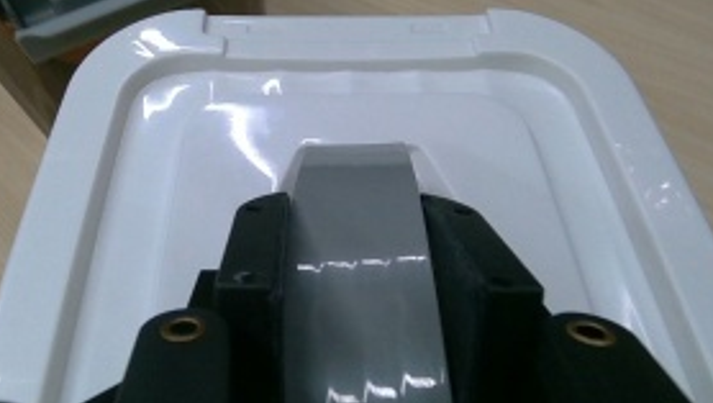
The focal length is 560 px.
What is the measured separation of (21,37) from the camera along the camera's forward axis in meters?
0.18

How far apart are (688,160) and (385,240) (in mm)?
253

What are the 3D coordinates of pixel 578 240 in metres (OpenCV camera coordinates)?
(0.052, 0.009, 0.139)

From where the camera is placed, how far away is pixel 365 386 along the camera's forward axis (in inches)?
2.88

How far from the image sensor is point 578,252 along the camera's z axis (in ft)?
0.45

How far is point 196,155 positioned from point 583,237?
9.9 cm

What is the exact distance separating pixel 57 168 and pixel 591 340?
0.12 metres

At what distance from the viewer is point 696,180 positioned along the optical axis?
278 millimetres

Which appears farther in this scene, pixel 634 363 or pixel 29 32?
pixel 29 32

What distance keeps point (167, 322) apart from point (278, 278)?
0.01 metres

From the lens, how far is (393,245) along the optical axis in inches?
3.38

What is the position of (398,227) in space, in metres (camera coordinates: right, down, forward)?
(0.006, 0.004, 0.088)

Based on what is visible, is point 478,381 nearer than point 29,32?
Yes

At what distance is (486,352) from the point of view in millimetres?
72

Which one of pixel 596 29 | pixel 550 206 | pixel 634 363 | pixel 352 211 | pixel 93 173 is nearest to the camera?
pixel 634 363

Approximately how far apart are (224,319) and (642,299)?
0.09 m

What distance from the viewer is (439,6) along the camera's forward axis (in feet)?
1.20

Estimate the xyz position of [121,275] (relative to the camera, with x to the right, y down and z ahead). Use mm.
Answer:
(-49, 15, 111)

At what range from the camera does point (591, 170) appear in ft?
0.52

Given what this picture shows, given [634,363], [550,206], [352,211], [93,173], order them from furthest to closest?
[550,206] → [93,173] → [352,211] → [634,363]

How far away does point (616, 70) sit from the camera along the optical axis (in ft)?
0.57

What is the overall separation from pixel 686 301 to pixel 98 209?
0.12 m

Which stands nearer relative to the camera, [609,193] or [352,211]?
[352,211]
